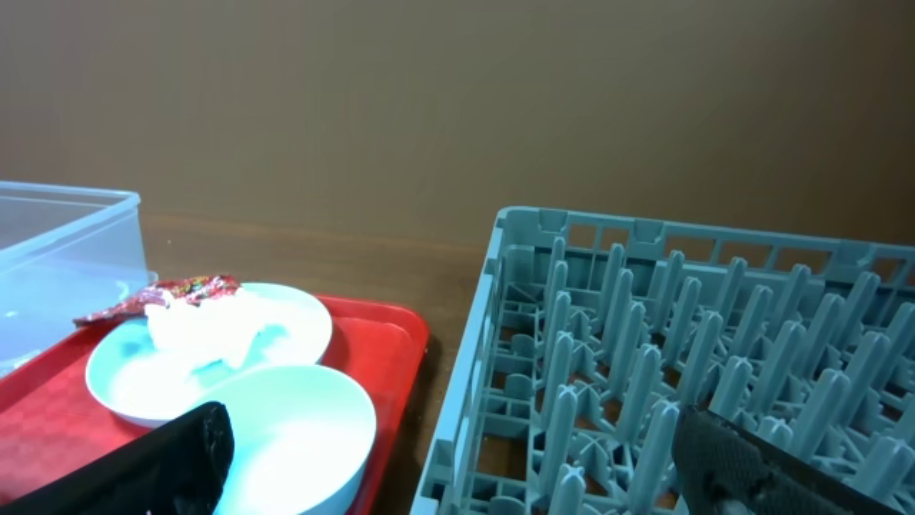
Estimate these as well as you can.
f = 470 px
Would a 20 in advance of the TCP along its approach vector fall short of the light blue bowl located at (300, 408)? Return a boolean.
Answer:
False
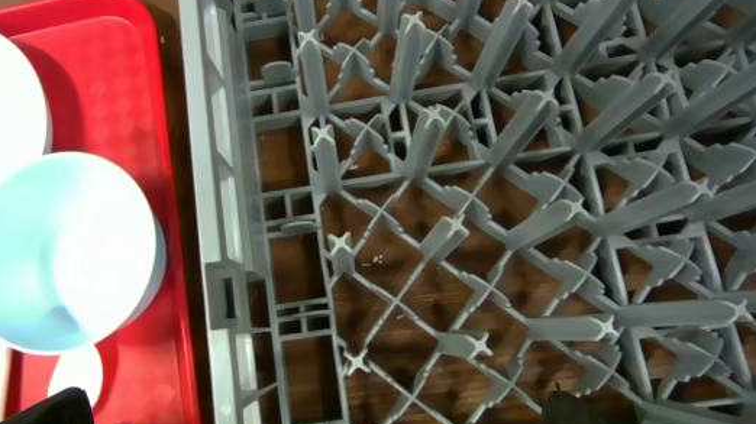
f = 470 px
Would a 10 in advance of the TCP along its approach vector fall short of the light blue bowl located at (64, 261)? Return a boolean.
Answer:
False
